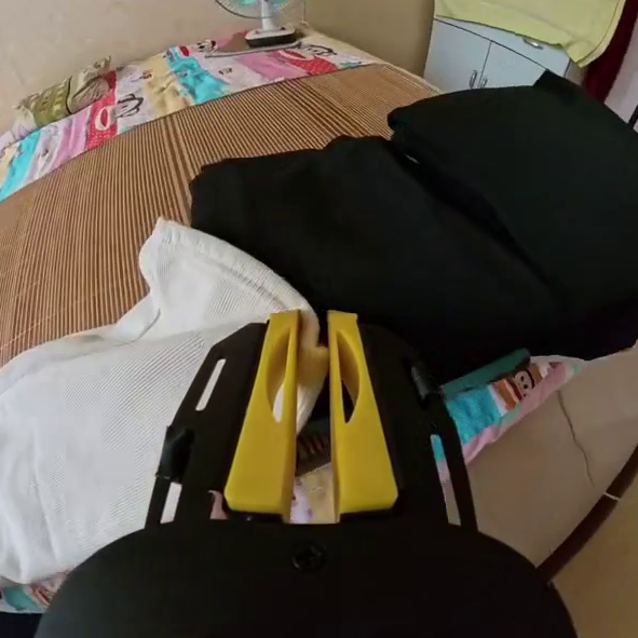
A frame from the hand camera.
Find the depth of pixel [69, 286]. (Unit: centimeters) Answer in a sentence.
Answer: The estimated depth of pixel [69, 286] from the camera is 40 centimeters.
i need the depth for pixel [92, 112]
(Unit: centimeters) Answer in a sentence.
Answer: Looking through the camera, pixel [92, 112] is about 74 centimeters away.
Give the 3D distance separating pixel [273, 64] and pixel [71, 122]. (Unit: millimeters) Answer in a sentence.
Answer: Measured point to point, pixel [273, 64] and pixel [71, 122] are 767 millimeters apart.
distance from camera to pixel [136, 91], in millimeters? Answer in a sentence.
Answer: The z-distance from the camera to pixel [136, 91] is 774 millimeters.
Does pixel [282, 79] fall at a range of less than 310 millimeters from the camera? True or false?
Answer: false
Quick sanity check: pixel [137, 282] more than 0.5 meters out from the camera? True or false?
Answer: false
